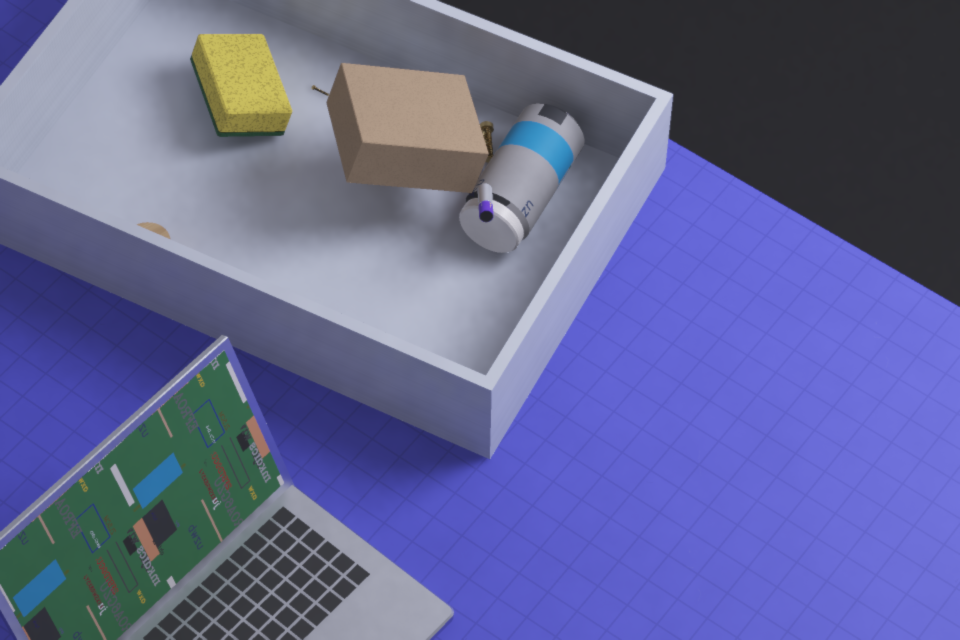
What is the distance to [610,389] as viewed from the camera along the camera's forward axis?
2731 mm

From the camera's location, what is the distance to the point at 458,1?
4.051 m

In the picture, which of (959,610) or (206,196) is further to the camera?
(206,196)

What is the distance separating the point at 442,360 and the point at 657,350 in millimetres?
261

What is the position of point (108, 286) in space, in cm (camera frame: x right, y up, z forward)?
(-37.0, 3.3, 278.4)

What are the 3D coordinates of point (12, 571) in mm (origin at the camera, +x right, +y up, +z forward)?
(-407, -219, 2429)

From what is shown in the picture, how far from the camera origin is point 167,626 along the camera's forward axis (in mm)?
2561

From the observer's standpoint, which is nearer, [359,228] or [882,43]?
[359,228]

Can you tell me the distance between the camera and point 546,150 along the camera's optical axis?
280.9cm

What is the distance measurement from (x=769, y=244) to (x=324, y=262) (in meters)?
0.452

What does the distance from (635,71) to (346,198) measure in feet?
3.936

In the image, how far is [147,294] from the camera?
108.58 inches

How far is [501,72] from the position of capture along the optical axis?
9.437ft

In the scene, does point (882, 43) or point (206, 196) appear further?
point (882, 43)

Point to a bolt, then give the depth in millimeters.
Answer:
(487, 136), 2891 millimeters

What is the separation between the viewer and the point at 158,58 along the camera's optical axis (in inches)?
116.59

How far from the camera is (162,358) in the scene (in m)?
2.746

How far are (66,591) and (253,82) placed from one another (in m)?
0.641

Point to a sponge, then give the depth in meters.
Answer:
(240,85), 2.868 meters
